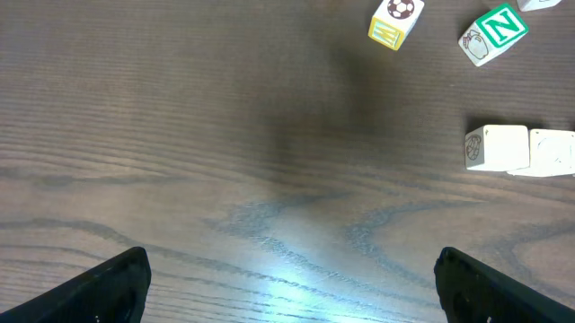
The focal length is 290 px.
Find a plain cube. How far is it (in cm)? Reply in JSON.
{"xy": [496, 143], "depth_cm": 20.7}
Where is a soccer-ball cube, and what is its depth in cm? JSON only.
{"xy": [400, 13], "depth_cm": 23.0}
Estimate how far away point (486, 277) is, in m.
0.07
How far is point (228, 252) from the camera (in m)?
0.25
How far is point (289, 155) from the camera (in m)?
0.26
